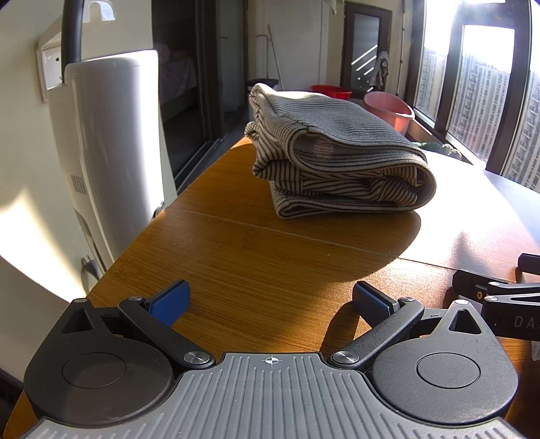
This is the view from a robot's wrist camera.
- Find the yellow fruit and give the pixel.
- I can't spot any yellow fruit.
- Find a white appliance and give the pixel.
- column 108, row 152
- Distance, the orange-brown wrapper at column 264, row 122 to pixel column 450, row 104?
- No orange-brown wrapper in view, so I can't say.
- Where in the image can you see the grey striped garment?
- column 338, row 159
- Seen from the camera, which is farther off, pixel column 275, row 296 or pixel column 243, row 35?
- Pixel column 243, row 35 is deeper.
- Measure how far the wooden table at column 263, row 257 and pixel column 358, row 234 are from each other.
- ~75 millimetres
- In this image, is pixel column 198, row 50 over 400 millimetres away from the camera?
- yes
